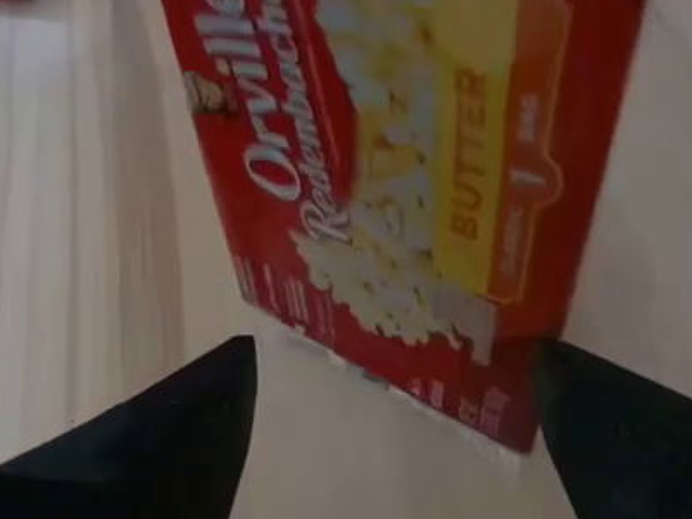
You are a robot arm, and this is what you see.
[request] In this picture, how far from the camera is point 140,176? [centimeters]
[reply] approximately 24.4 centimeters
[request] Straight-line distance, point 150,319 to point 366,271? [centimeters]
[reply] approximately 11.2 centimeters
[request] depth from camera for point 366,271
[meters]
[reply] approximately 0.137 meters
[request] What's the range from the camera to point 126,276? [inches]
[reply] approximately 8.9 inches
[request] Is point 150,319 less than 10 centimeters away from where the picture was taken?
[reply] no
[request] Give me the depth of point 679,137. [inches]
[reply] approximately 7.1 inches
